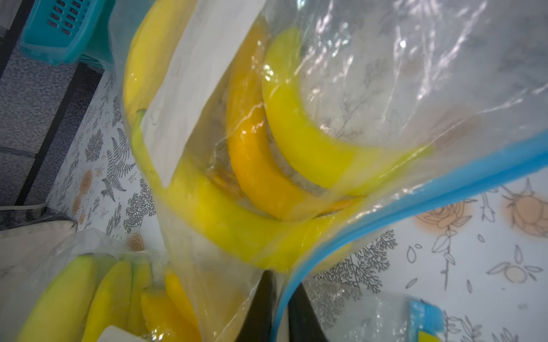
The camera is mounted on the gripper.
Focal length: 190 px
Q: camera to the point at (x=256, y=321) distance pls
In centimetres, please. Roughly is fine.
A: 6 cm
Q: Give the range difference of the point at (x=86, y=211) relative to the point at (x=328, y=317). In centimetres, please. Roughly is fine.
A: 18 cm
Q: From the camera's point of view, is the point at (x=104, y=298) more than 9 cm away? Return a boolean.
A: true
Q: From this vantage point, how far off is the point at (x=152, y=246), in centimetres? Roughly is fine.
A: 22 cm
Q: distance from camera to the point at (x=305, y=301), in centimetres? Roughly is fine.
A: 7 cm
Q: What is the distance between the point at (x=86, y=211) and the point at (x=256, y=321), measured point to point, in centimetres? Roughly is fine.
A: 39 cm
